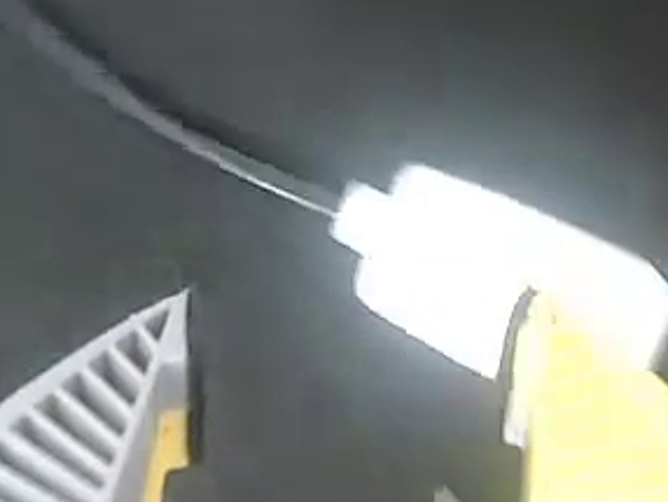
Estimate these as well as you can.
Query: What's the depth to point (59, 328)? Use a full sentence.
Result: From the look of it, point (59, 328) is 0.206m from the camera.
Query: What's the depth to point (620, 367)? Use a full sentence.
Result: From the look of it, point (620, 367) is 0.110m from the camera.
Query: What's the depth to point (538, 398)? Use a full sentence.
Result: From the look of it, point (538, 398) is 0.107m from the camera.
